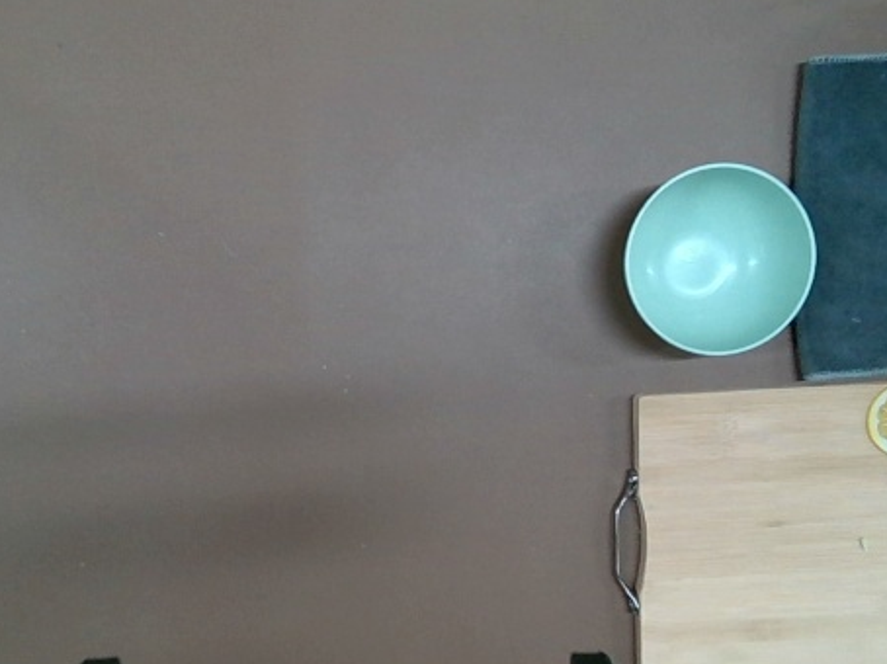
Give me the width of the green bowl at pixel (721,243), please.
Answer:
About 129 millimeters.
Tell me the distance from the viewpoint to the green bowl at pixel (721,243).
Answer:
About 563 millimeters.
